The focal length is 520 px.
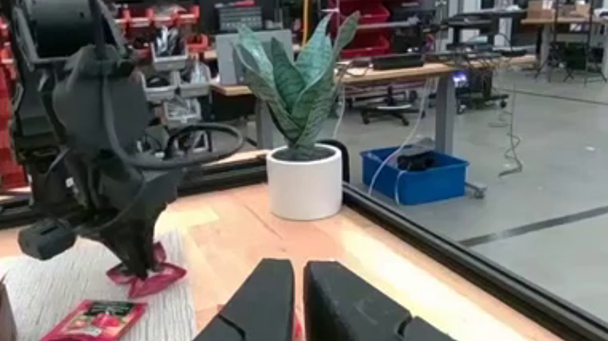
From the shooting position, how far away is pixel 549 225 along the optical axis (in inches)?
109.66

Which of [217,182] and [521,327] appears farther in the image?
[217,182]

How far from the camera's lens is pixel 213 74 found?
267.7 cm

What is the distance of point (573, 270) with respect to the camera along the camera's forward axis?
2356 millimetres

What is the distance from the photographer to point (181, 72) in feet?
8.305

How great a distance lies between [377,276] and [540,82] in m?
5.959

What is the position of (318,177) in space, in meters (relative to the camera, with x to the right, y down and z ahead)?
(0.015, 0.009, 0.641)

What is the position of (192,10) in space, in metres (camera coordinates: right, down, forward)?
(-0.561, -0.798, 2.539)

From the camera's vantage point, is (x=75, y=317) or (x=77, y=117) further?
(x=75, y=317)

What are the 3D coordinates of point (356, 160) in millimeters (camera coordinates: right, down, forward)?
(358, -72, 3722)

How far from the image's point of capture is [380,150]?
3.494 m

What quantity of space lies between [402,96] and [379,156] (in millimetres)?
1816

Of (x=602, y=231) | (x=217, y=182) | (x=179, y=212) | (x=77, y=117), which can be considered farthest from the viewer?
(x=602, y=231)

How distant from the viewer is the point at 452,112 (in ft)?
11.231

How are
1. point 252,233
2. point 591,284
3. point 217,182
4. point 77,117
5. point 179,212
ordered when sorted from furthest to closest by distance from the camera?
point 591,284
point 217,182
point 179,212
point 252,233
point 77,117

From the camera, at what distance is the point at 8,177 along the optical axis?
268.2cm

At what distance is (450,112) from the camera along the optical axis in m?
3.418

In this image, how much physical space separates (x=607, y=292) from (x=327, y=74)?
2.048m

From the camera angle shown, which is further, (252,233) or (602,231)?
(602,231)

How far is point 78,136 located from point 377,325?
0.336 meters

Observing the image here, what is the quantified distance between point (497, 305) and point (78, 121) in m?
0.378

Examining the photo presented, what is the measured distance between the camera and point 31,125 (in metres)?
0.605

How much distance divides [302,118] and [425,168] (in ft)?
9.310
